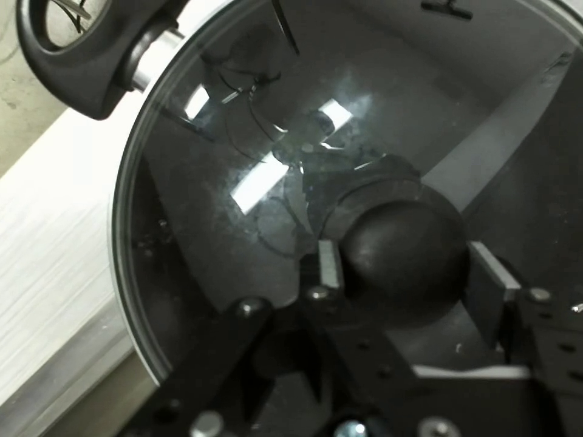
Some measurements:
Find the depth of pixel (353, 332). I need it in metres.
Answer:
0.102 metres
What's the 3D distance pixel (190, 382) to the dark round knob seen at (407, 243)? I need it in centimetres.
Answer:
8.2 centimetres
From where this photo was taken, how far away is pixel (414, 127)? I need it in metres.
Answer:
0.185 metres
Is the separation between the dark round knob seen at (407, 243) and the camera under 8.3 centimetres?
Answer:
No
